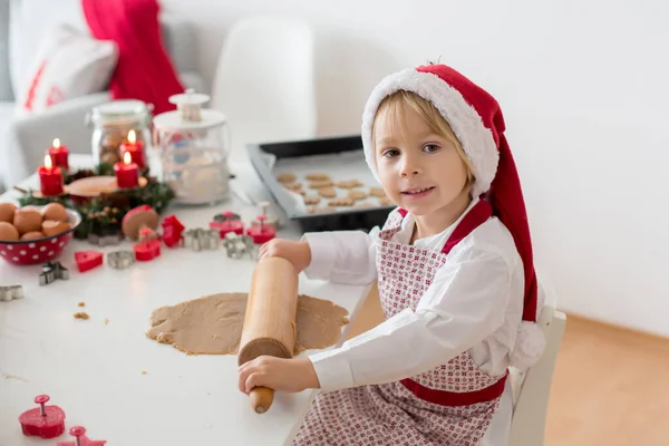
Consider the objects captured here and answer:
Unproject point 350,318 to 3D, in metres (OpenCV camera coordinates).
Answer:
(0.03, 0.16, 1.21)

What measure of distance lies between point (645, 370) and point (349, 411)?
161 centimetres

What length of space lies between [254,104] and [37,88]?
0.84 m

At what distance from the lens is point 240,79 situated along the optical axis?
9.27 ft

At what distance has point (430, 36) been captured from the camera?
2.66 m

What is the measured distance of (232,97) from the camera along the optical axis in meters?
2.85

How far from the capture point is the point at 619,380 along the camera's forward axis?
2.36 meters

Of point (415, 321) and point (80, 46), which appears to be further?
point (80, 46)

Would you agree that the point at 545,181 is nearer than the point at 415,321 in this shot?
No

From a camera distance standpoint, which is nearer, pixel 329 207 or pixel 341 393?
pixel 341 393

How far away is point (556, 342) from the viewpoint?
117 cm

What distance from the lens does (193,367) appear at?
106cm

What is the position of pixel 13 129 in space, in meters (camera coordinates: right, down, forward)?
(-1.05, -0.31, 2.43)

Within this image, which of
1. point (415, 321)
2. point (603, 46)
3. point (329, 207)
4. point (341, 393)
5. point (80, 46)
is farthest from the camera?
point (80, 46)

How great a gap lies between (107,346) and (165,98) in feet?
6.06

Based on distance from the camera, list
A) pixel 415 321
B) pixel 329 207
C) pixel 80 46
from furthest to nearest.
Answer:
pixel 80 46, pixel 329 207, pixel 415 321

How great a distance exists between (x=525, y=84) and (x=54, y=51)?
1.78m

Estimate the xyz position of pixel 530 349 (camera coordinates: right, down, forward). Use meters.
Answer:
(0.29, 0.19, 1.11)

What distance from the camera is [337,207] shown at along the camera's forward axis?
1.65 metres

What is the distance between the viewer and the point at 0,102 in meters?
3.39

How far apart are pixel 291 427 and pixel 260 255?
439 millimetres

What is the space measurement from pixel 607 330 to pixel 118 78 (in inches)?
79.6

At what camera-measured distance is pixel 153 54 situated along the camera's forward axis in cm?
282
